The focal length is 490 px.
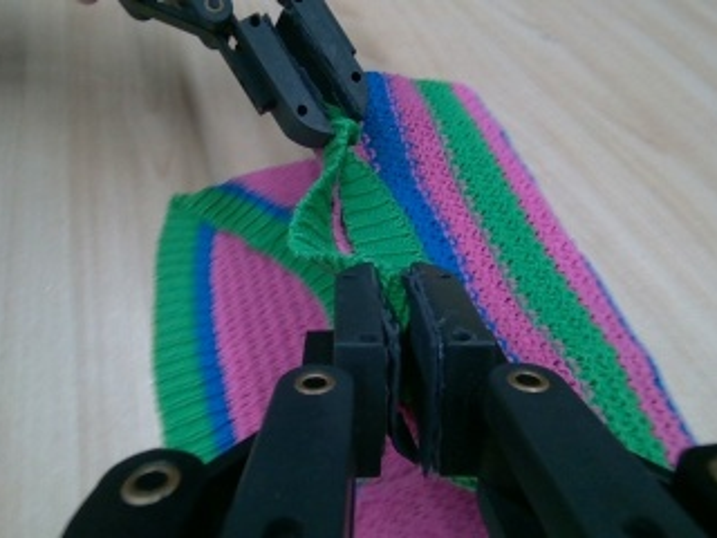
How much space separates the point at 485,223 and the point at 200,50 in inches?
7.77

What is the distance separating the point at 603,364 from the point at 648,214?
0.082 meters

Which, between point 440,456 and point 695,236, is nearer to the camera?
point 440,456

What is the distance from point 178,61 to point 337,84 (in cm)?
16.9

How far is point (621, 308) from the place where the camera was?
185 mm

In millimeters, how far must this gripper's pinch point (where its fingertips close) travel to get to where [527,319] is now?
83

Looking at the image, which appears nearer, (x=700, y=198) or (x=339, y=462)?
(x=339, y=462)

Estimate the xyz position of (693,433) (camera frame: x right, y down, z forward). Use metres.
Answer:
(0.110, 0.054, 0.160)

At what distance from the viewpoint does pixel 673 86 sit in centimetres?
25.7

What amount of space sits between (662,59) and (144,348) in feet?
0.989

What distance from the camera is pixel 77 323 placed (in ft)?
0.596

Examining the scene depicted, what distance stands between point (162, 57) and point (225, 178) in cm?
11.2

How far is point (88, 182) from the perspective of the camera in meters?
0.223

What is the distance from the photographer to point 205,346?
0.573 ft

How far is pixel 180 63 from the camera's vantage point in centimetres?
27.4

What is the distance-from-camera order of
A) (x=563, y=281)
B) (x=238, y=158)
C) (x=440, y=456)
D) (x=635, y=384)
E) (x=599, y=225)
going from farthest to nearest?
1. (x=238, y=158)
2. (x=599, y=225)
3. (x=563, y=281)
4. (x=635, y=384)
5. (x=440, y=456)

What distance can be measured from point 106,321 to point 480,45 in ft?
0.791

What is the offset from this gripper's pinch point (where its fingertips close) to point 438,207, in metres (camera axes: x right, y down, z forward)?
(0.025, -0.032, 0.091)

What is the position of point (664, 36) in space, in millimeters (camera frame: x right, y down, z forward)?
(178, -135, 282)

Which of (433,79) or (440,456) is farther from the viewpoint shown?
(433,79)

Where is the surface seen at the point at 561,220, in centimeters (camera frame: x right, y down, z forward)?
(8.6, -2.0, 20.7)

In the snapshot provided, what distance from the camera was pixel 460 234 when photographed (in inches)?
7.68

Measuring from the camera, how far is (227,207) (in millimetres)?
209

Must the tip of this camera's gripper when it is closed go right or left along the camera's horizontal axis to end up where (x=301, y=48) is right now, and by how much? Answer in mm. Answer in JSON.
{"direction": "left", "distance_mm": 25}

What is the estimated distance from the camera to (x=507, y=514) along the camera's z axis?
6.7 centimetres

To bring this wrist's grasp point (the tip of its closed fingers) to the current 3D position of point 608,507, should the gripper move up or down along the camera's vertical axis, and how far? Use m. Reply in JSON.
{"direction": "down", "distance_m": 0.017}

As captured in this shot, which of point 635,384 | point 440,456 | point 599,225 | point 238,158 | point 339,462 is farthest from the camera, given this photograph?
point 238,158
